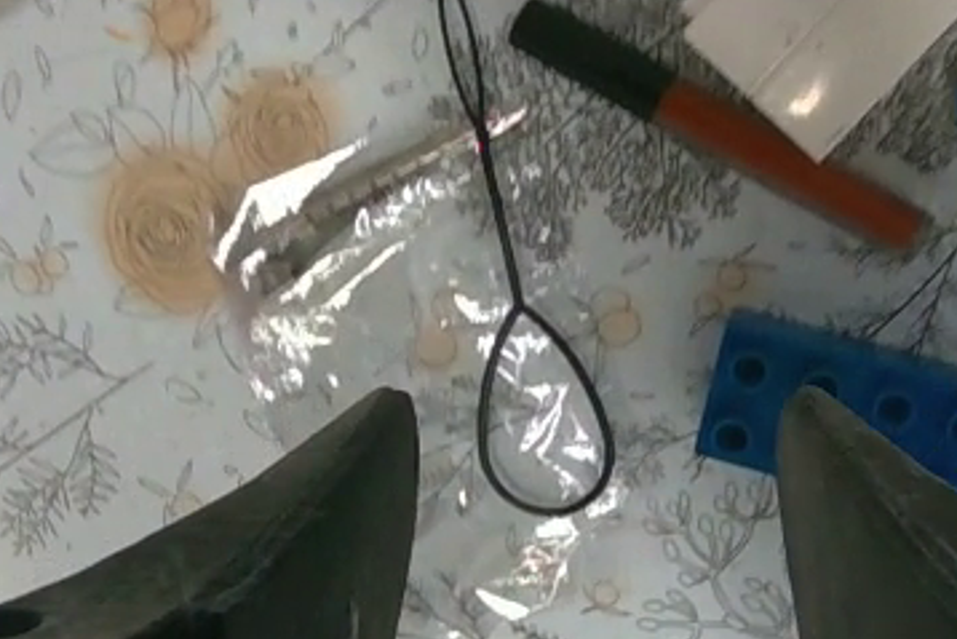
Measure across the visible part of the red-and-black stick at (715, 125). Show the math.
True size ≈ 10.3 cm
Endpoints: (517, 16), (920, 237)
Apparent size = √((920 - 517)² + (237 - 16)²) = 460 px
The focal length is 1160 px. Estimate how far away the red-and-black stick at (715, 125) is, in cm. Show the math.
Depth = focal length · true size / apparent size = 1160 · 10.3 / 460 = 26.0 cm
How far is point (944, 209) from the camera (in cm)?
26.1
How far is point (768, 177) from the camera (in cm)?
26.0
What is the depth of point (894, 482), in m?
0.106
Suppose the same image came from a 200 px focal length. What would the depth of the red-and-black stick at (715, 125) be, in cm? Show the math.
Depth = focal length · true size / apparent size = 200 · 10.3 / 460 = 4.5 cm
